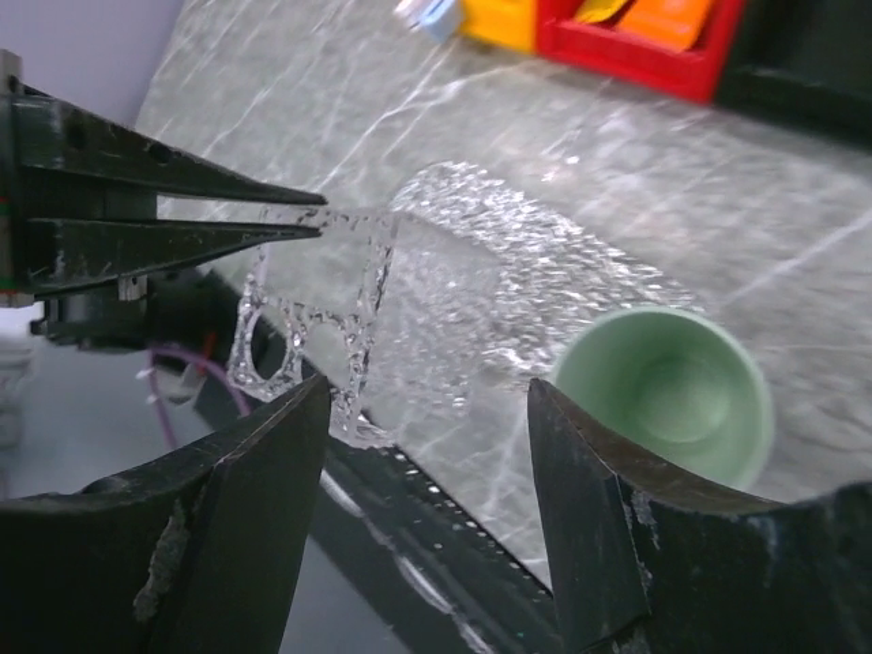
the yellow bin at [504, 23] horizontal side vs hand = right
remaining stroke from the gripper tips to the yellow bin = 31.1 cm
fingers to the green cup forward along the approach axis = 11.1 cm
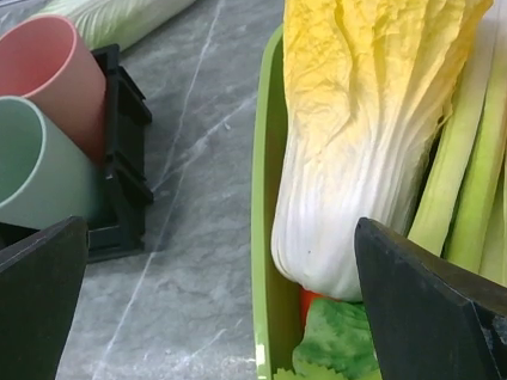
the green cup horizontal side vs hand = left
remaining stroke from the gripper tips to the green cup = 14.9 cm
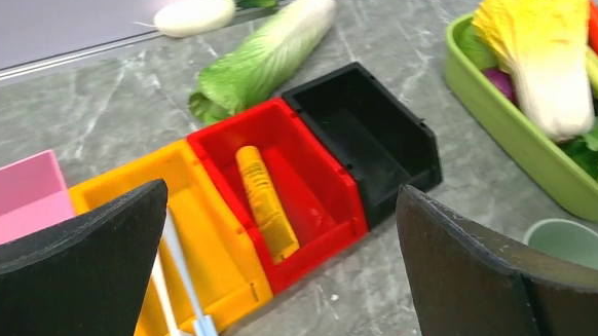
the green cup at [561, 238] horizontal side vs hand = right
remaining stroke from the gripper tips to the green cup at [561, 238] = 8.3 cm
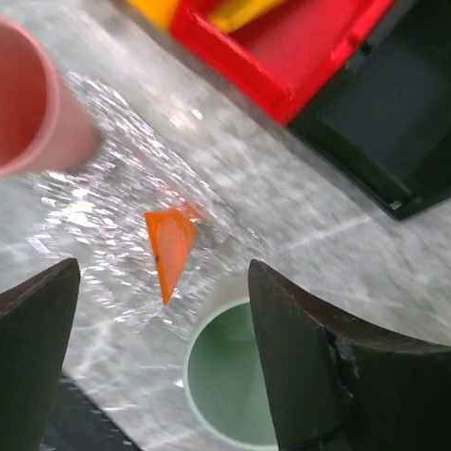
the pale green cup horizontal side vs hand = right
